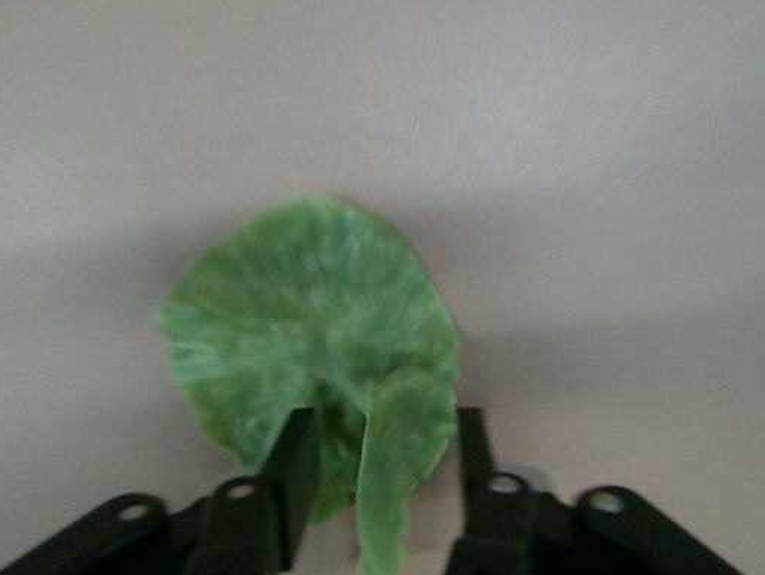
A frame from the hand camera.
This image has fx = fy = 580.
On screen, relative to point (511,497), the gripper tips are higher.
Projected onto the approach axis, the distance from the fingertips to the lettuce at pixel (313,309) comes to 0.015 m.
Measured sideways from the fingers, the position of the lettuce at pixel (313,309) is 0.023 m left.
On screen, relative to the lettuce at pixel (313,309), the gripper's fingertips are lower.
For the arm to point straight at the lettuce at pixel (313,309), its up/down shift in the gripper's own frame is 0.033 m up.
